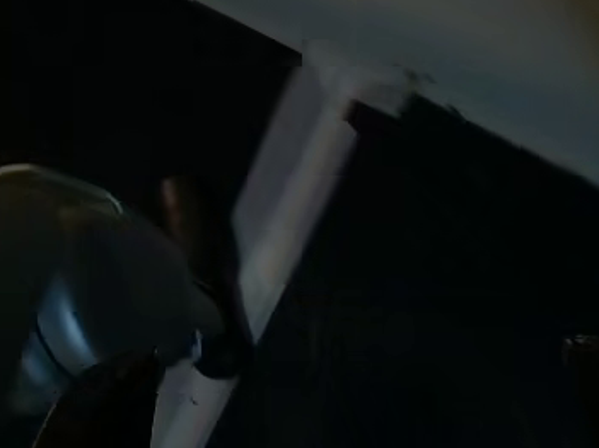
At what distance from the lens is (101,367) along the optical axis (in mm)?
96

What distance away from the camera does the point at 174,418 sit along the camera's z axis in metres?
0.503

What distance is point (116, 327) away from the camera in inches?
10.62

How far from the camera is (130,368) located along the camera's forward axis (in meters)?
0.096
